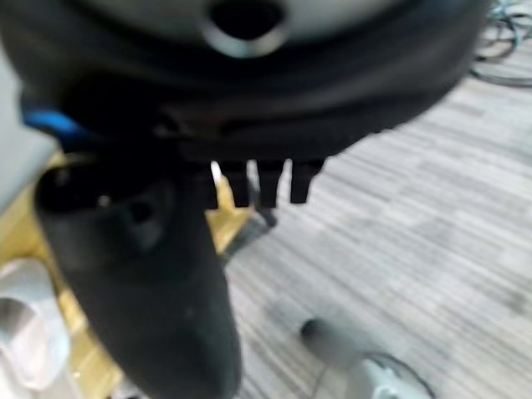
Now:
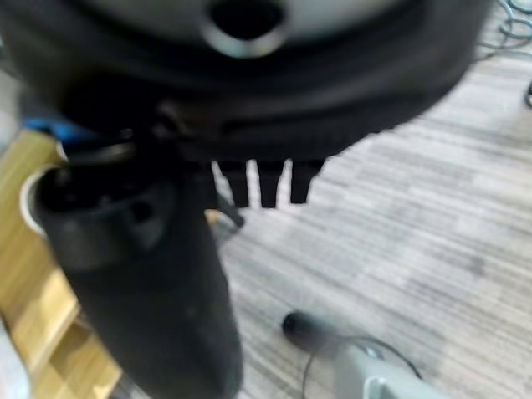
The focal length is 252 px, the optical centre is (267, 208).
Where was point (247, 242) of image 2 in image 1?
[276, 243]
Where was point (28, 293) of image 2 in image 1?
hidden
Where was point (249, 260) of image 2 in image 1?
[277, 259]
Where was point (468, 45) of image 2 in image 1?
on the gripper
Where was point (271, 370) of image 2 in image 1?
[285, 369]
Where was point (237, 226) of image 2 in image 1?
[269, 226]
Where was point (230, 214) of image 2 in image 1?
[264, 214]
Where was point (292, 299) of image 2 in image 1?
[314, 306]
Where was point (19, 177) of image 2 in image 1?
hidden
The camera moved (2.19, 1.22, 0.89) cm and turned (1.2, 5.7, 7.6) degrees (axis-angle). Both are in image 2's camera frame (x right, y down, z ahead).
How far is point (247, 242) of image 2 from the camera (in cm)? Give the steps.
Same point in image 1: (276, 243)
Lens distortion: small
Without the rotation = (276, 243) rotated by (-1.2, -5.7, -7.6) degrees = (256, 249)
Shift in x = 256 - 247 = 9 px, too small to triangulate
Estimated depth ~ 59.0 cm
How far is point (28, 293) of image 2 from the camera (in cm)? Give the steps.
Same point in image 1: hidden, so can't triangulate
Estimated depth ~ 35.0 cm
